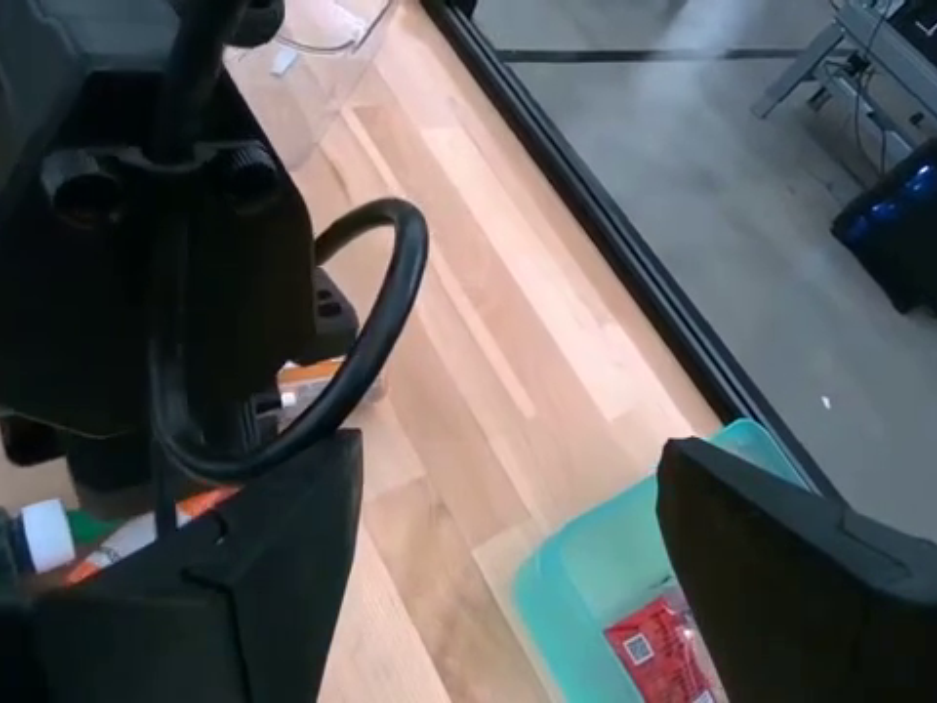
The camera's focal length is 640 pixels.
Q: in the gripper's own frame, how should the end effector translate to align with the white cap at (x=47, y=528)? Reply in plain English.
Move 17.3 centimeters to the left and 10.1 centimeters down.

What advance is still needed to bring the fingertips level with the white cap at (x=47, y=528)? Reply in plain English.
11.4 centimeters forward.

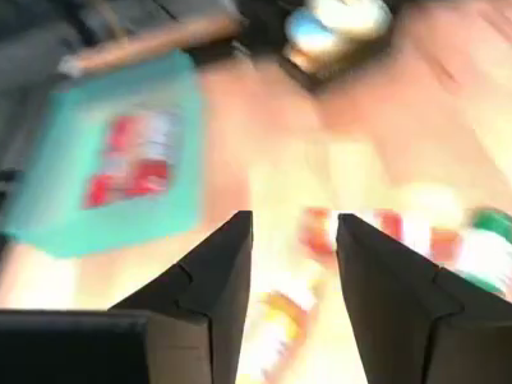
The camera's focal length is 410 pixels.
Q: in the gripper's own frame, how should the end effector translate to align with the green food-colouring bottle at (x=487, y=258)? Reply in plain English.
Move 15.4 centimeters to the right and 11.0 centimeters down.

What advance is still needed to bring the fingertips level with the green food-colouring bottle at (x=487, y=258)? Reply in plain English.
15.2 centimeters forward.

